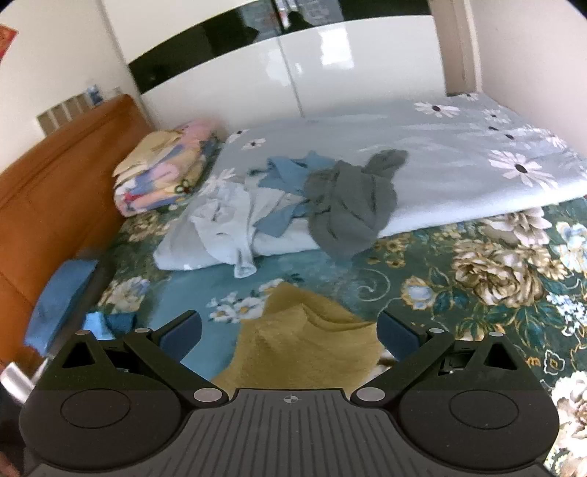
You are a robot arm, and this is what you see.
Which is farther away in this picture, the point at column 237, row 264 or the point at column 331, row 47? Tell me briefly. Farther: the point at column 331, row 47
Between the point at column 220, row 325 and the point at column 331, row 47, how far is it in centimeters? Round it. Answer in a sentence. My estimate is 168 centimetres.
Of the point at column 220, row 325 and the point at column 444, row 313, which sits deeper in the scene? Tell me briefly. The point at column 220, row 325, I'd say.
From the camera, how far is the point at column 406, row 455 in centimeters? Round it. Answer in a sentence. It's about 4 centimetres away.
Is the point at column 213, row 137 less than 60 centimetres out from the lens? No
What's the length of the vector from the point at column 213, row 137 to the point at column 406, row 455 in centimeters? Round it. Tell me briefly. ~170 centimetres
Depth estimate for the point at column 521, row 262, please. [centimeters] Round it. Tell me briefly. 45 centimetres or so.
